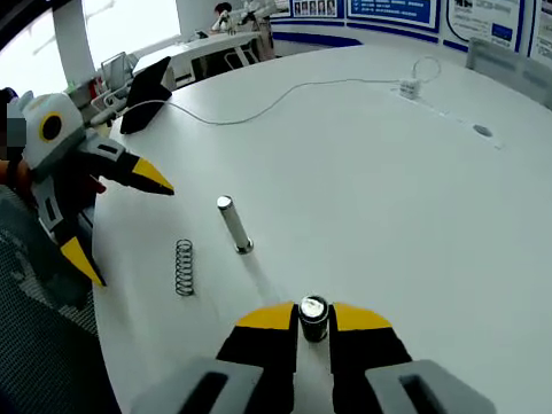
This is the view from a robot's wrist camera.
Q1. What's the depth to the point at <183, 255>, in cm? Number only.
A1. 21.9

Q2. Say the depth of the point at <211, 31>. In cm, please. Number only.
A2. 270.9

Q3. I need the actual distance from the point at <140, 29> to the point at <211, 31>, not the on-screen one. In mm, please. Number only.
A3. 1331

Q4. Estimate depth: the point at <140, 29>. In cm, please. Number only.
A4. 263.5

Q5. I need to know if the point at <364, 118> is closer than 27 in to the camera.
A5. Yes.

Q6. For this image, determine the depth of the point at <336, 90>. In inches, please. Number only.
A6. 17.6

